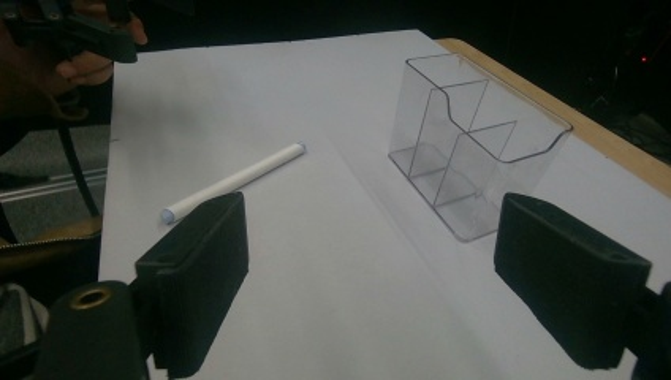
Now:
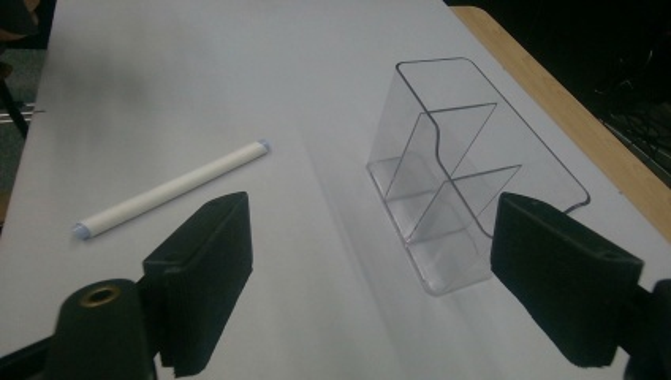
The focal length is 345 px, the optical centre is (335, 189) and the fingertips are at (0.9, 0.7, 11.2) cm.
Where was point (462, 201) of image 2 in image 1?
[480, 147]
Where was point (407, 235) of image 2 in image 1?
[432, 201]
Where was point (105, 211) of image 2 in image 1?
[184, 198]
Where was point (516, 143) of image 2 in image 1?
[509, 105]
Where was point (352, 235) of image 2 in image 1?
[386, 206]
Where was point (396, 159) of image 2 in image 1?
[411, 148]
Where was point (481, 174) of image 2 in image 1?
[489, 128]
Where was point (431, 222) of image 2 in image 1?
[449, 189]
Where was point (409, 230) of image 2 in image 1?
[433, 197]
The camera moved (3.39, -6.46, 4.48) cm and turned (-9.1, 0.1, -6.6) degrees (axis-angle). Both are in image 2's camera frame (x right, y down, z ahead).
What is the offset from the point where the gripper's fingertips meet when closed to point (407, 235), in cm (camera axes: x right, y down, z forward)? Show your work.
Match in image 1: (432, 201)
Lens distortion: small
Corrected for the turn = (432, 201) rotated by (9.1, -0.1, 6.6) degrees = (433, 157)
Parallax in y = 157 - 235 = -78 px
Pixels from centre = 157 - 189 = -32 px
Depth = (focal length * move down - pixels from centre * move ahead) / parallax = (345 * (-6.46) - (-32) * 4.48) / (-78) = (-2228.7 - (-143.36)) / (-78) = -2085.34 / (-78) = 26.7 cm
Right of the camera = (x - centre x) * depth / focal length = (407 - 335) * 26.7 / 345 = 5.6 cm
Down from the camera = (y - centre y) * depth / focal length = (235 - 189) * 26.7 / 345 = 3.6 cm
Offset = (right, down, depth) - fingertips = (5.6, 3.6, 26.7) - (0.9, 0.7, 11.2) = (4.7, 2.9, 15.5) cm
If I closed now, would that point be between the fingertips? no
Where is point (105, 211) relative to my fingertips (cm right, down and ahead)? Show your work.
Match in image 1: (184, 198)
Lens distortion: small
Corrected for the turn = (184, 198) rotated by (9.1, -0.1, 6.6) degrees = (185, 125)
Parallax in y = 125 - 211 = -86 px
Pixels from centre = 125 - 189 = -64 px
Depth = (focal length * move down - pixels from centre * move ahead) / parallax = (345 * (-6.46) - (-64) * 4.48) / (-86) = (-2228.7 - (-286.72)) / (-86) = -1941.98 / (-86) = 22.6 cm
Right of the camera = (x - centre x) * depth / focal length = (105 - 335) * 22.6 / 345 = -15.1 cm
Down from the camera = (y - centre y) * depth / focal length = (211 - 189) * 22.6 / 345 = 1.4 cm
Offset = (right, down, depth) - fingertips = (-15.1, 1.4, 22.6) - (0.9, 0.7, 11.2) = (-16.0, 0.7, 11.4) cm
If I closed now, would that point be between the fingertips? no
